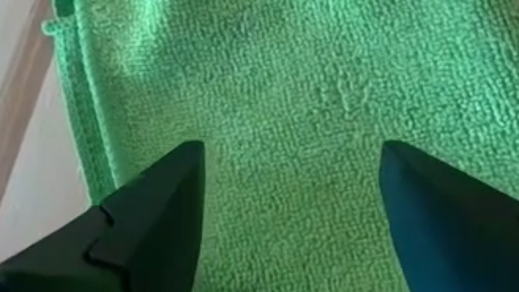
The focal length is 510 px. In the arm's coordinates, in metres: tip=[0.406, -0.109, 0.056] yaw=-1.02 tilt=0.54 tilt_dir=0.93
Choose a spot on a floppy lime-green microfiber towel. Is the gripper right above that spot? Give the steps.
Floppy lime-green microfiber towel: pixel (287, 26)
Where the gripper would land: (324, 161)
Offset right in the image ≈ -0.011 m
Offset up in the image ≈ 0.044 m
Image right, in the arm's axes = (cos(yaw), sin(yaw)) = (cos(-1.02), sin(-1.02)) = (0.523, -0.852)
Image up, in the arm's axes = (-sin(yaw), cos(yaw)) = (0.852, 0.523)
Move = offset right × image right + offset up × image up = -0.011 × (0.523, -0.852) + 0.044 × (0.852, 0.523) = (0.032, 0.032) m
Goal = tip + move = (0.406, -0.109) + (0.032, 0.032) = (0.438, -0.077) m
Distance to move = √(0.032² + 0.032²) = 0.045 m
Lined up (within 0.02 m)? 0.045 ≥ 0.02, so no
